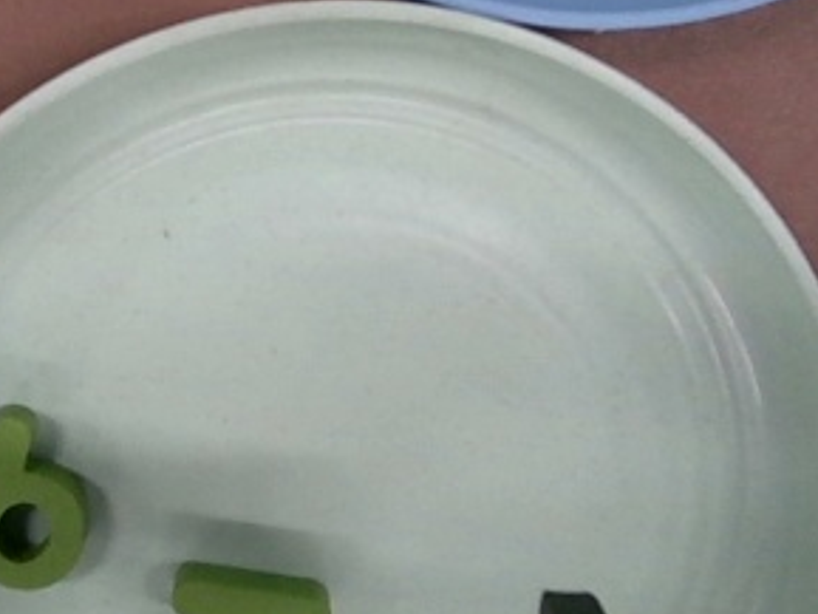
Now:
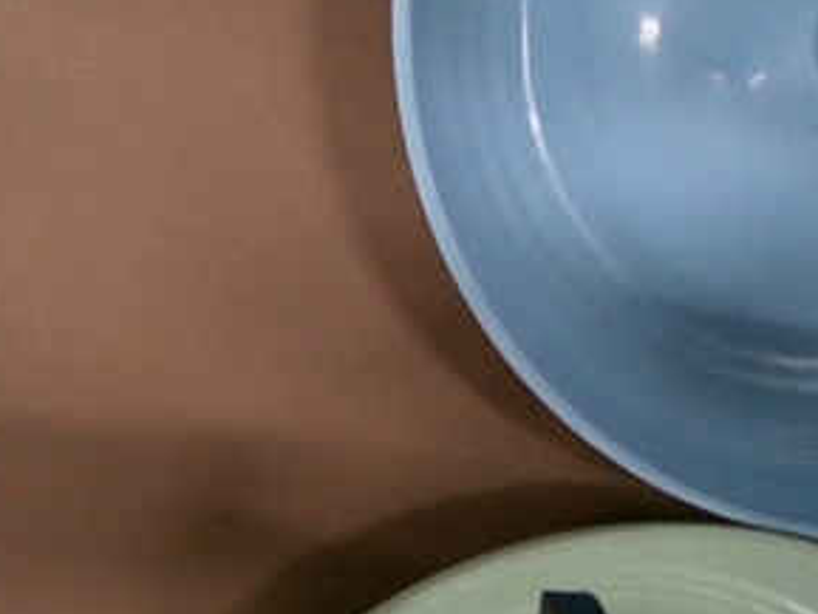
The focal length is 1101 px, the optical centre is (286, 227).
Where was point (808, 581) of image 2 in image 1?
[524, 95]
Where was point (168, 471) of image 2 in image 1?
out of view
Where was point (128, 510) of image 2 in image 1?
out of view
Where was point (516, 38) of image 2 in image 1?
out of view
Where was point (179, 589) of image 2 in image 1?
out of view
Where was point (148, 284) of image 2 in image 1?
out of view
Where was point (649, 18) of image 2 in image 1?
out of view
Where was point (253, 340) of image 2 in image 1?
out of view
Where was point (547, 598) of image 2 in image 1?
on the gripper
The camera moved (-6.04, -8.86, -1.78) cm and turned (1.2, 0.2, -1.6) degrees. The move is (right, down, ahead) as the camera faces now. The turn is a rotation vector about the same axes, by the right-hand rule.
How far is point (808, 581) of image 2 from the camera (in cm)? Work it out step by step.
In image 1: (524, 95)
Lens distortion: small
Without the rotation = (524, 95) rotated by (-1.2, -0.2, 1.6) degrees = (523, 125)
Disparity in y = 125 - 581 = -456 px
Pixels from centre = 125 - 227 = -102 px
Depth = (focal length × move down - pixels from centre × move ahead) / disparity = (1101 × (-8.86) - (-102) × (-1.78)) / (-456) = (-9754.86 - 181.56) / (-456) = -9936.42 / (-456) = 21.8 cm
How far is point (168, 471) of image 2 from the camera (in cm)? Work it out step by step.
In image 1: out of view, so can't triangulate
Depth ≈ 22.1 cm
